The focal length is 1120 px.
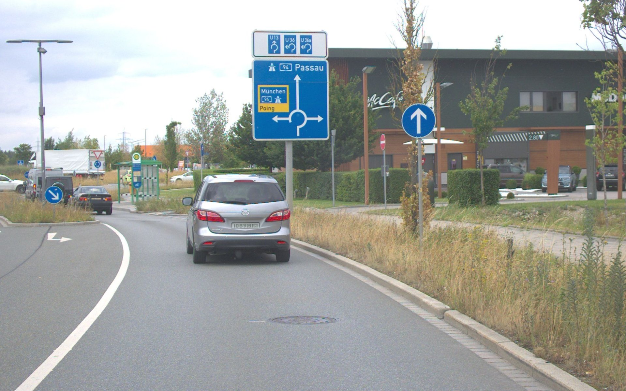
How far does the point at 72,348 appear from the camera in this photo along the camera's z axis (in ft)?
33.2

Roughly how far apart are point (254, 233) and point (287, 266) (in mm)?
908

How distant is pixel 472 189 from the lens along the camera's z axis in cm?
4108

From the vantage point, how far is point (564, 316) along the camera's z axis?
30.4 feet

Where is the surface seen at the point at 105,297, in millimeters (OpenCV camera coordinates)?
(-2665, 1372, 14510)

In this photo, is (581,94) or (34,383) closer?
(34,383)

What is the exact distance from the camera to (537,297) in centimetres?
1096

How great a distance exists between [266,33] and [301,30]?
4.07ft

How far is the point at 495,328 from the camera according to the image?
10493 mm

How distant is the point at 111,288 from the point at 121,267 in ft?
14.0

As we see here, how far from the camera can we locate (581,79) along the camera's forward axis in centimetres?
7950

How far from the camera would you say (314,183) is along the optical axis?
2317 inches

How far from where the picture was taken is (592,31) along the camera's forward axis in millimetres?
10002

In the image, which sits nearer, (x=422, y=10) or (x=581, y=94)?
(x=422, y=10)

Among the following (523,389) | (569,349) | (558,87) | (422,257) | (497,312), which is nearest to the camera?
(523,389)

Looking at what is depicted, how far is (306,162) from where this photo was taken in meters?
57.3

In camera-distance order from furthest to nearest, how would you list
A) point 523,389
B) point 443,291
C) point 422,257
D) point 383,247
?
point 383,247, point 422,257, point 443,291, point 523,389

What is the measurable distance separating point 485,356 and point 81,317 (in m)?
4.91

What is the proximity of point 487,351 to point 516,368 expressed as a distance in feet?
2.81

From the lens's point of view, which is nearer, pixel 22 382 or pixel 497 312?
pixel 22 382

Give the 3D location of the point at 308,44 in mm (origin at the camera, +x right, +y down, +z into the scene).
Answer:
(-60, -4708, 36048)

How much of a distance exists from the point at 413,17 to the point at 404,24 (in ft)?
2.92

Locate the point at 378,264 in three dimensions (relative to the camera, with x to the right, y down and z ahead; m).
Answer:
(1.09, 1.17, 18.03)
